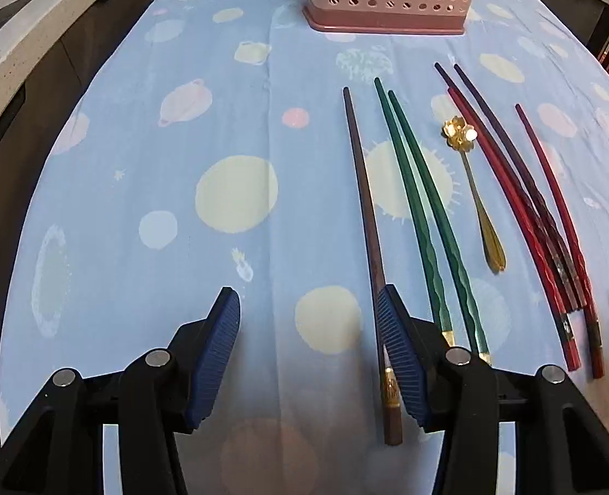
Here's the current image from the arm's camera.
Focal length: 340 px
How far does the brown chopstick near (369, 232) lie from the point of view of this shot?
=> 7.4 in
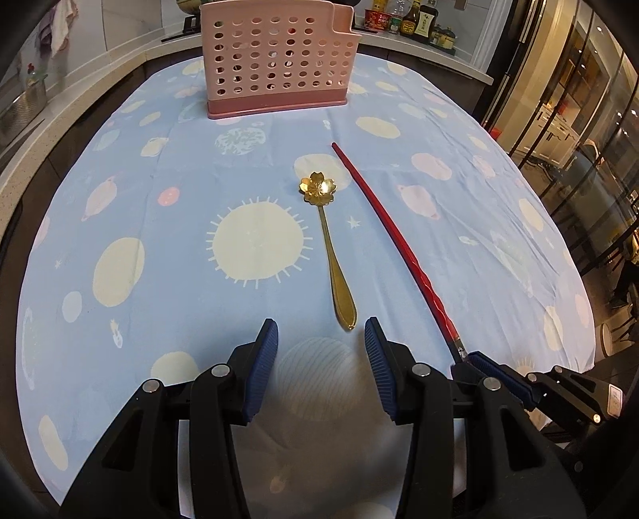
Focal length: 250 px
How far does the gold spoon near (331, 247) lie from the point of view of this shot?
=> 6.4 in
